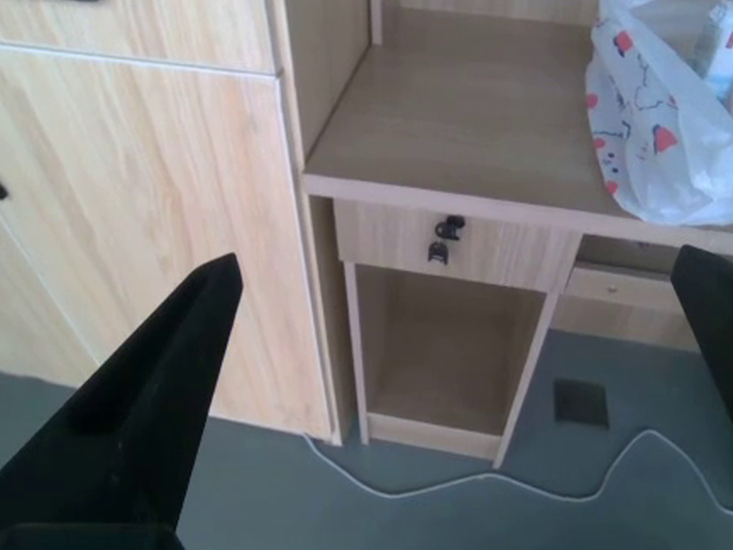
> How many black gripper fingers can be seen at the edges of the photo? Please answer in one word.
Two
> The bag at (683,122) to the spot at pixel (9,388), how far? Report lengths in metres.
About 1.204 m
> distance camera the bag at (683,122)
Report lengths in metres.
About 0.461 m
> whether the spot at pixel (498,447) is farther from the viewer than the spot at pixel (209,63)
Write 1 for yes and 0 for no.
1
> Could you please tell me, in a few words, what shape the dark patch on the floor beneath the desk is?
Roughly square
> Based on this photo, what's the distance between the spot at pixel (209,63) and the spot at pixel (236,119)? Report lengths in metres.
About 0.055 m
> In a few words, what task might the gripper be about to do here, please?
Possibly opening the desk drawer
